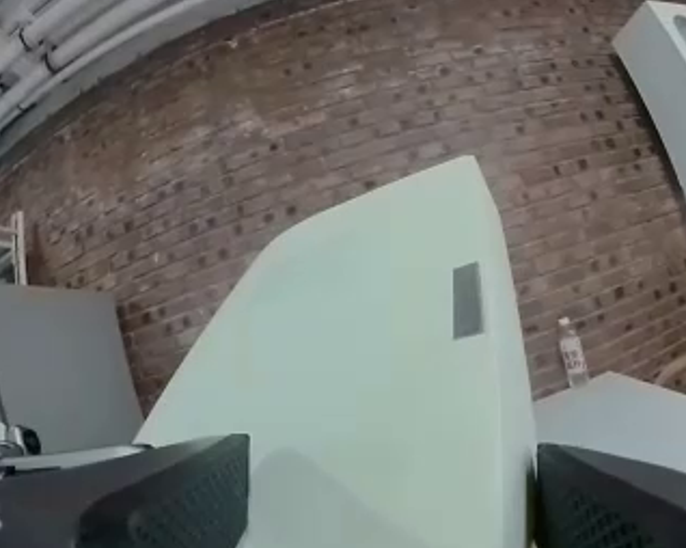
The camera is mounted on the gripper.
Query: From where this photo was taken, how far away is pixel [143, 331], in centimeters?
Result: About 112.2 cm.
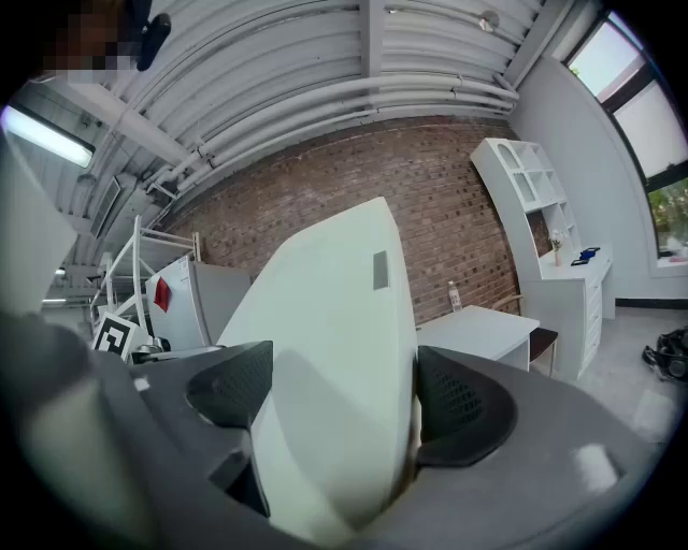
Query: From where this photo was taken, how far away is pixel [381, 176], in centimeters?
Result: About 118.8 cm.
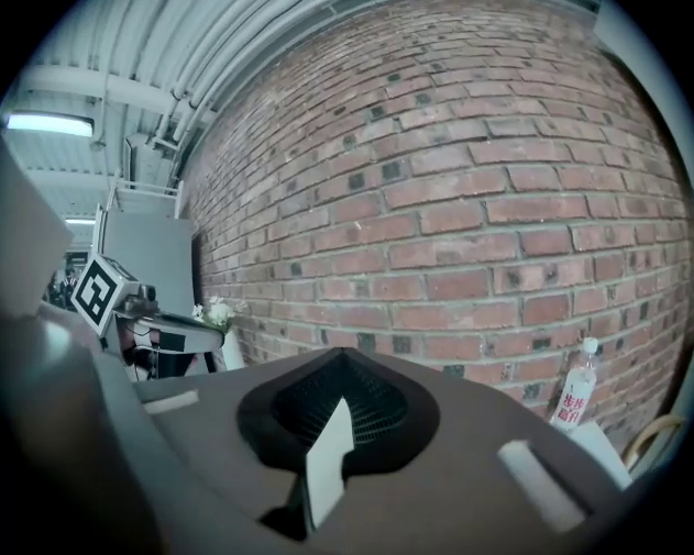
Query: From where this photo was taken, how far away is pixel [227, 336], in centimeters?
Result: About 53.0 cm.
